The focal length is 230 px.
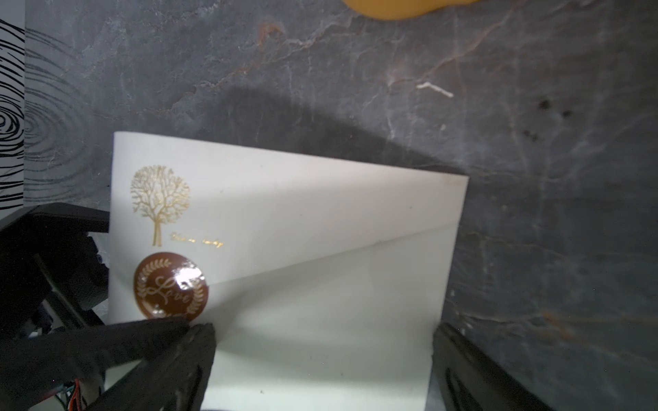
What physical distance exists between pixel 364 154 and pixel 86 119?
319mm

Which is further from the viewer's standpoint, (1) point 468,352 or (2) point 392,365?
(2) point 392,365

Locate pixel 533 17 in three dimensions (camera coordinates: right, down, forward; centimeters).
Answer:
(7.3, -6.0, 7.9)

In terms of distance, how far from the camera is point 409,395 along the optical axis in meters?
0.100

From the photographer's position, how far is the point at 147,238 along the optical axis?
9.3cm

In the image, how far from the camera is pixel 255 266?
9.6 centimetres

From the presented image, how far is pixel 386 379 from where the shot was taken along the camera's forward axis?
0.100 m

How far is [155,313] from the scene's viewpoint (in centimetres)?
9.4

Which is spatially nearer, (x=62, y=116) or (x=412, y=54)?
(x=412, y=54)

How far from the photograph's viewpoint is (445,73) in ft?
0.301

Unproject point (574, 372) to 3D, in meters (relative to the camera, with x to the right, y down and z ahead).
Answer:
(0.085, 0.053, 0.078)

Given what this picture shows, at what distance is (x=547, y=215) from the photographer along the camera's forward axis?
0.260 feet

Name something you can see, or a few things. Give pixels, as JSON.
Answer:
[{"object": "white envelope", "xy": [320, 220]}]

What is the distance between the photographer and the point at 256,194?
3.66 inches

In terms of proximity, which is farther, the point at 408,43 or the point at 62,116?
the point at 62,116

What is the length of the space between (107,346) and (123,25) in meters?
0.257

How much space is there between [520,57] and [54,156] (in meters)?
0.479

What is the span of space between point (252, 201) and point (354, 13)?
0.311 ft
